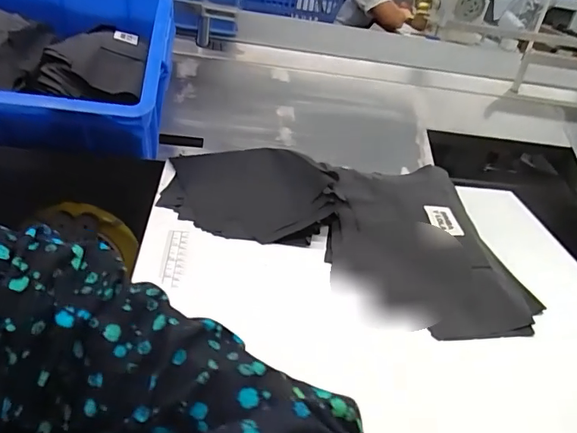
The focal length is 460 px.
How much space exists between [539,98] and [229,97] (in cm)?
72.1

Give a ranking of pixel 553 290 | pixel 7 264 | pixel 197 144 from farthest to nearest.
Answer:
pixel 197 144 > pixel 553 290 > pixel 7 264

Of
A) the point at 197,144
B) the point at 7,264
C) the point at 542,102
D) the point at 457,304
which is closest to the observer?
the point at 7,264

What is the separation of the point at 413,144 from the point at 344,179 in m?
0.334

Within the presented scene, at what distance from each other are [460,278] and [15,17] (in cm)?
69.3

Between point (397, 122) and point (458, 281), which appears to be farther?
point (397, 122)

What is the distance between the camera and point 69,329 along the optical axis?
259 millimetres

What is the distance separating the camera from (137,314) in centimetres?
26.9

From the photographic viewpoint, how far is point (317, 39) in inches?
52.42

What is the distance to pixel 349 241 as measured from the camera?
53.7 cm

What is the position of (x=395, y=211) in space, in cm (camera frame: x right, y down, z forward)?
(13.3, -0.6, 56.7)

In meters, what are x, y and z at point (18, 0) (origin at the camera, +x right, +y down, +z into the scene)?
(-0.452, -0.361, 0.764)

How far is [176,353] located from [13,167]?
50.5 centimetres

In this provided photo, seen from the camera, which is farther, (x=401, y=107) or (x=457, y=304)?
(x=401, y=107)

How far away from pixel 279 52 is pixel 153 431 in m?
0.828

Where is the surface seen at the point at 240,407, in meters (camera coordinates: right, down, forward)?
(-0.027, 0.107, 0.254)

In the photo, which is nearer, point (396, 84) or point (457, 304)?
point (457, 304)

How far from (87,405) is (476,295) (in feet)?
1.234

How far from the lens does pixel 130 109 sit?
57.1cm

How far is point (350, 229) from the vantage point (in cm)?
54.6

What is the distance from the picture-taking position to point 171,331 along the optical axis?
0.267 m

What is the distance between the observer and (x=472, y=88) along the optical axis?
3.386ft

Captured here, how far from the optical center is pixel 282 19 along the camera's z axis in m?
1.252
